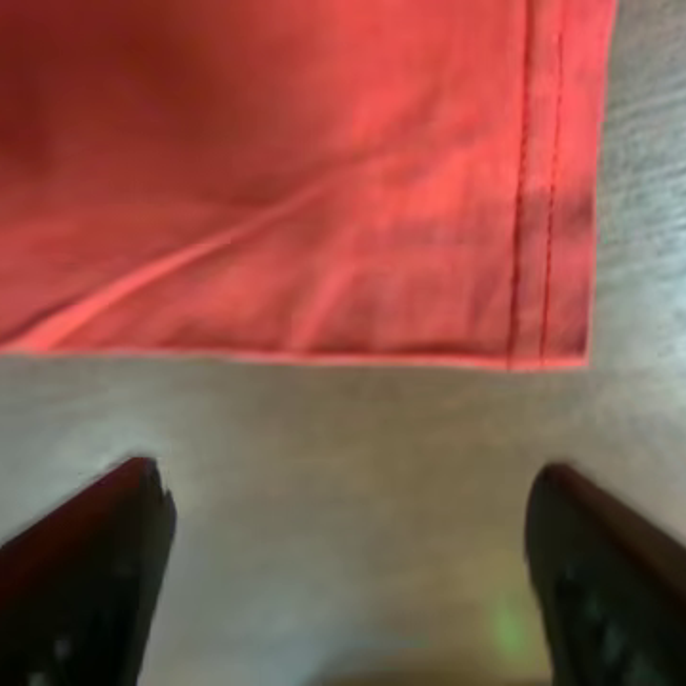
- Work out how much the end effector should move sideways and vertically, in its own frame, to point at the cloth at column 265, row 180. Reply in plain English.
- Move the gripper 1.8 centimeters left and 4.7 centimeters up.
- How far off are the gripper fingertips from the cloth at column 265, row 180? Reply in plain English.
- It's 8.3 centimeters.
